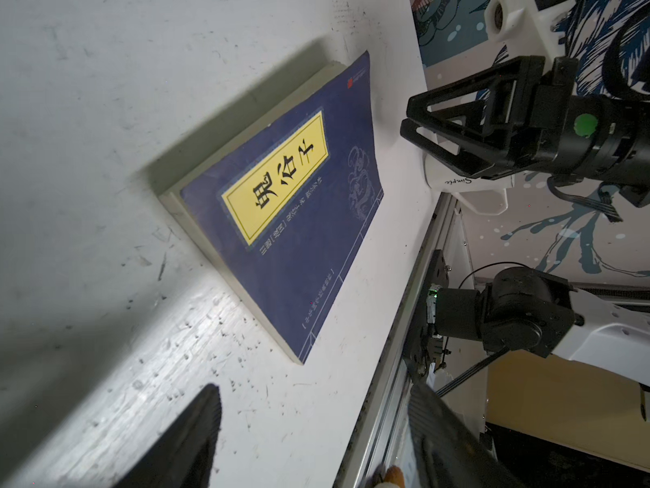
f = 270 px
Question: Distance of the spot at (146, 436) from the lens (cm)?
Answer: 11.3 cm

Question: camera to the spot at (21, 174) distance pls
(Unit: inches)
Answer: 3.3 in

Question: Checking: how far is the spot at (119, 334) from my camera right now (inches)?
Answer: 4.2 in

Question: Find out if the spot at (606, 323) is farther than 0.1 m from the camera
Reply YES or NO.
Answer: YES

